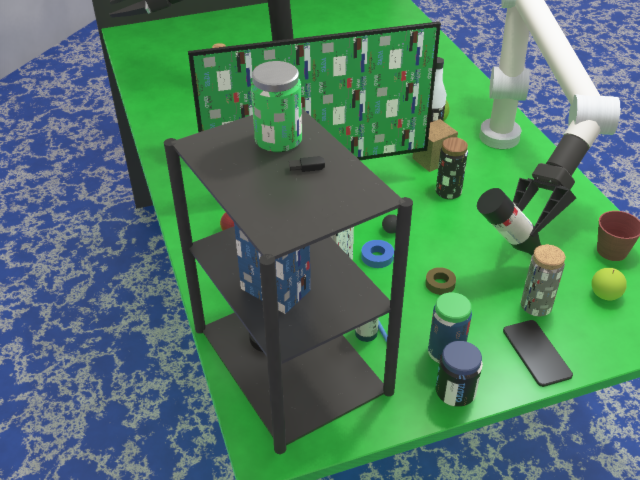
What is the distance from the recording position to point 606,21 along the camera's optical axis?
408.6cm

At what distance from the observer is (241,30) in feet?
8.052

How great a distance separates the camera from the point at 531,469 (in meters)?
2.128

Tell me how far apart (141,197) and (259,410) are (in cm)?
172.1

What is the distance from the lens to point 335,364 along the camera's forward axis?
1.454 m

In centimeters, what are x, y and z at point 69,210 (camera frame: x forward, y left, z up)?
(295.6, 95.2, 11.2)

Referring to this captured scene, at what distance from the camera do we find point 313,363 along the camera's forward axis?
1.456 meters

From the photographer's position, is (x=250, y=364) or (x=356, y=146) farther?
(x=356, y=146)

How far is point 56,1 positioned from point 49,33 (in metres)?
0.159

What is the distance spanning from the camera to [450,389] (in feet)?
4.456

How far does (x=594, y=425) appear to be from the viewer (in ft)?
7.323

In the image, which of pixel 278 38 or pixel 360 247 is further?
pixel 278 38

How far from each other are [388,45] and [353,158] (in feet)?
1.665

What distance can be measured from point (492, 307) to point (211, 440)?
1.007m

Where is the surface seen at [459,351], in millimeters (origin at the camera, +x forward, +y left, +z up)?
(1351, -242, -194)

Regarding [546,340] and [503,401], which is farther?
[546,340]

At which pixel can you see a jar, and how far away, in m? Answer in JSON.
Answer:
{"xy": [449, 322], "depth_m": 1.382}

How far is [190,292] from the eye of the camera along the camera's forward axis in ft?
4.742
